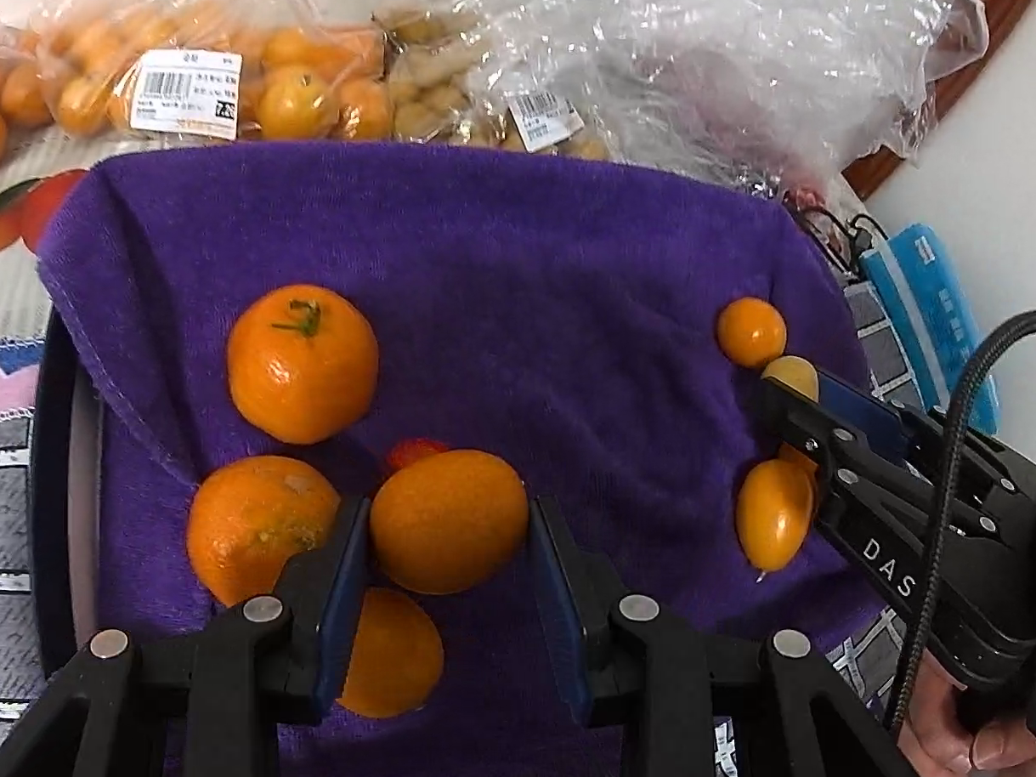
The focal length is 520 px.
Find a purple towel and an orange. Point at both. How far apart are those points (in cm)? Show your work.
Purple towel: pixel (540, 303), depth ≈ 19.6 cm
Orange: pixel (298, 352), depth ≈ 12.7 cm
Difference across the image ≈ 7.5 cm
Depth difference = 19.6 − 12.7 = 6.9 cm
Total distance = √(difference across the image² + depth difference²) = √(7.5² + 6.9²) = 10.2 cm
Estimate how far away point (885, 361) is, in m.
0.25
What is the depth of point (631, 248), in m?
0.21
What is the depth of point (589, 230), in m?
0.21
